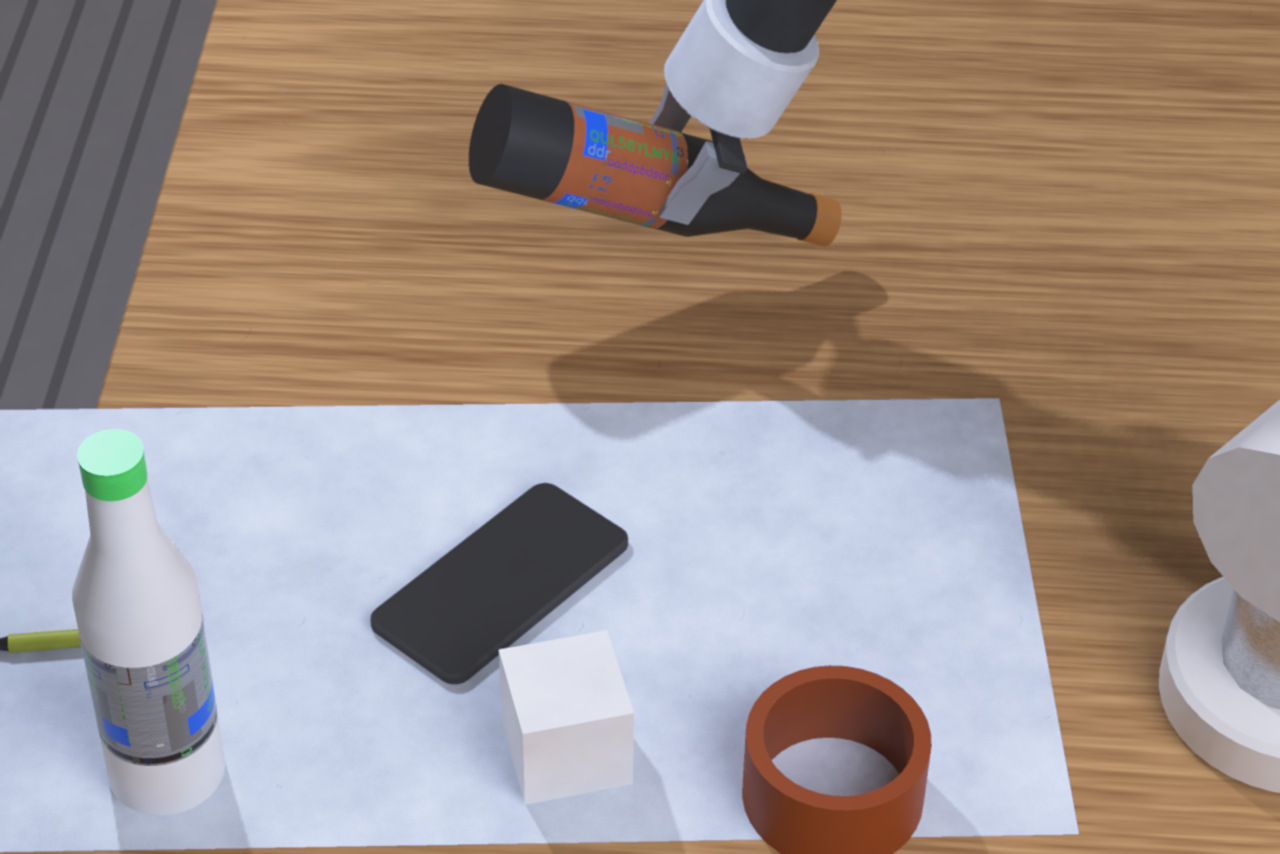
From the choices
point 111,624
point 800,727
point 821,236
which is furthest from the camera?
point 821,236

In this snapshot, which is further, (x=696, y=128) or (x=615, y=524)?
(x=696, y=128)

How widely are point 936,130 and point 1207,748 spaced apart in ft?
1.79

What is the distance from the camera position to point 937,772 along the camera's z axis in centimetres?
138.8

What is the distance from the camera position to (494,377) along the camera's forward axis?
160.0 centimetres

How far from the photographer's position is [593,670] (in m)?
1.36

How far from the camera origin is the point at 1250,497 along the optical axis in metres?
1.28

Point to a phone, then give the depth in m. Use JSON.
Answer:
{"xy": [498, 583], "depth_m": 1.469}

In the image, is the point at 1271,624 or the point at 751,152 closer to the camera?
the point at 1271,624

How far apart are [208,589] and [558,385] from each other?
0.830ft

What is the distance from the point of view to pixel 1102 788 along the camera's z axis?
1.38m

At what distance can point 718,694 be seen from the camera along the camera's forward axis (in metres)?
1.42

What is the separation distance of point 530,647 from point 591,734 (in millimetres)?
59

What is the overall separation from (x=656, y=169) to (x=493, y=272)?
0.509ft

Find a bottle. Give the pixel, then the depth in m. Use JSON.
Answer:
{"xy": [625, 170], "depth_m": 1.557}

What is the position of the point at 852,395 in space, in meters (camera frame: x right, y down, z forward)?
(0.127, -0.019, 1.593)

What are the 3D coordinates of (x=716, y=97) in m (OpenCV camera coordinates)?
(0.043, -0.187, 1.515)

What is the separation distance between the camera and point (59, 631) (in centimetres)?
143.8

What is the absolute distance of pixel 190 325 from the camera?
1631 mm
